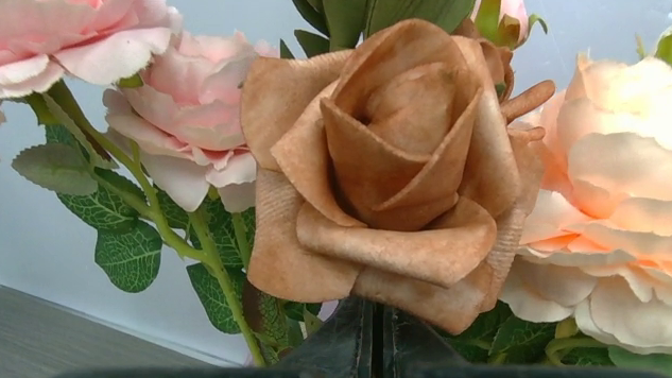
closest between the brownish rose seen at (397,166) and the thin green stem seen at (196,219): The brownish rose
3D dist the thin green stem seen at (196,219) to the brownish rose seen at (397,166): 4.3 inches
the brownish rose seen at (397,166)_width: 2.2 inches
